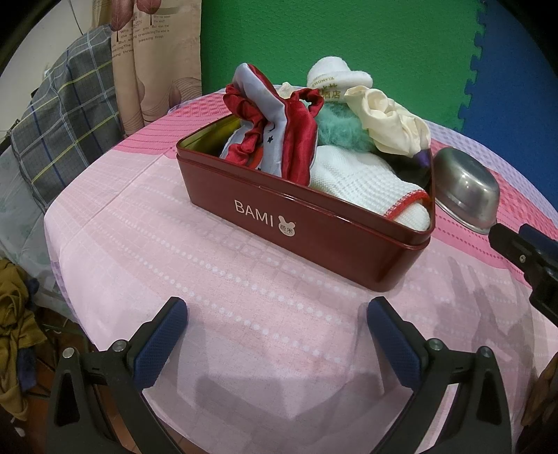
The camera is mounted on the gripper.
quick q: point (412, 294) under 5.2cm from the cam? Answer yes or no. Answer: no
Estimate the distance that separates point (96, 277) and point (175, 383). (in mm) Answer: Estimated: 102mm.
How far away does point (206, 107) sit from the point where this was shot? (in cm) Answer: I'd say 36.5cm.
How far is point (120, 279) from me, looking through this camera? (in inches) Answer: That's 4.6in.
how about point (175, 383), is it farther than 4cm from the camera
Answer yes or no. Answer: yes
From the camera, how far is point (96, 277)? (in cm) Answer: Depth: 11.7cm.
